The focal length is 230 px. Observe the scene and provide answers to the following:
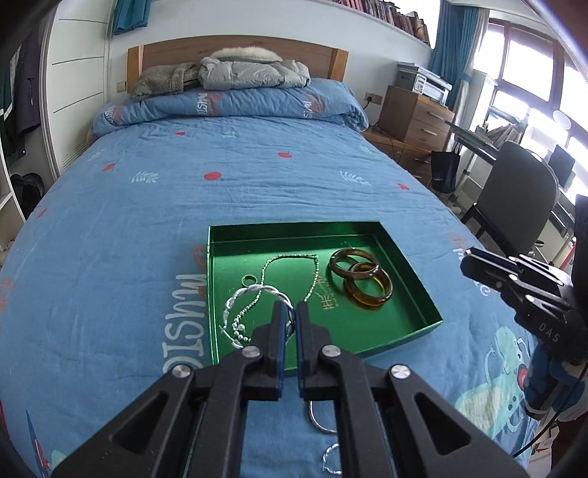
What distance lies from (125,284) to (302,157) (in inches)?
23.23

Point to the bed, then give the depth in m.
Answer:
(110, 221), 0.340 m

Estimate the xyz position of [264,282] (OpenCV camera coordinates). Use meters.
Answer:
(-0.037, 0.047, 0.303)

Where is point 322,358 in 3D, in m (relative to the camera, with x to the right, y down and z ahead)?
(0.012, 0.041, 0.076)

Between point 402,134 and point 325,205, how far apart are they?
147.1 cm

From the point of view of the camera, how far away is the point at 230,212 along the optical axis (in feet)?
1.329

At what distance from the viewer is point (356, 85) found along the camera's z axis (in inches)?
55.58

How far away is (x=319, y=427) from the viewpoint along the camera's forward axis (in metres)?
0.179

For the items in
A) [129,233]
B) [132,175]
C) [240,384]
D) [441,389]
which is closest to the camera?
[240,384]

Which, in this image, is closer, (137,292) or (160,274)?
(137,292)

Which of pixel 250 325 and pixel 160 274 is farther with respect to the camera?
pixel 160 274

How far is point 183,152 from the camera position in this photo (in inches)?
23.04

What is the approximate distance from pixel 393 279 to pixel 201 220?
1.124 ft

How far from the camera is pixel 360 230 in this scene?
1.318 feet

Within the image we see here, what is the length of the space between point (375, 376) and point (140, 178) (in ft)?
2.004

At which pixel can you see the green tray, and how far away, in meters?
[411,272], 0.321 meters

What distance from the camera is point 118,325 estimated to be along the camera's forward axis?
215mm

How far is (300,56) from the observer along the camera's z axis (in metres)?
1.148

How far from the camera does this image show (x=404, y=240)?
431mm

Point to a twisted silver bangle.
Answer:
(253,293)
